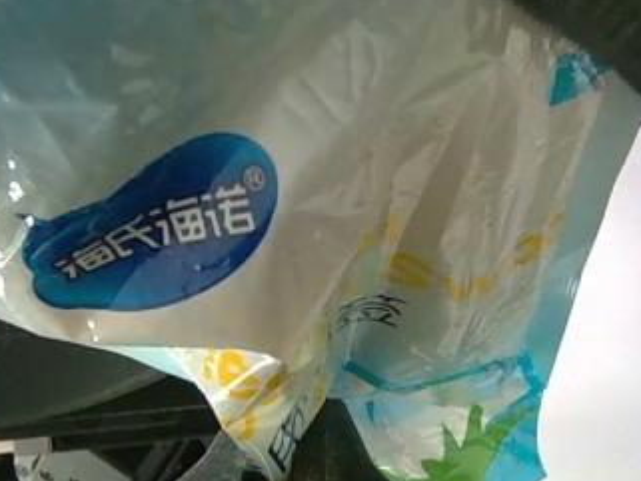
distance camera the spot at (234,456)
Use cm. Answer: Depth: 10.7 cm.
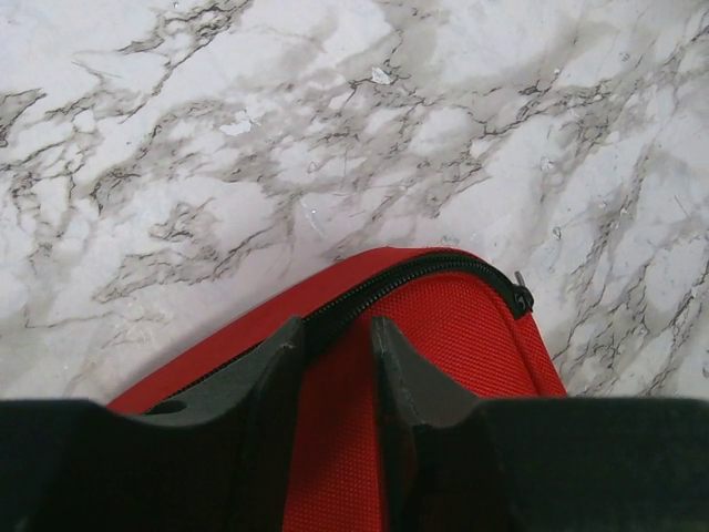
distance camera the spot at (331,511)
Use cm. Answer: Depth: 14.6 cm.
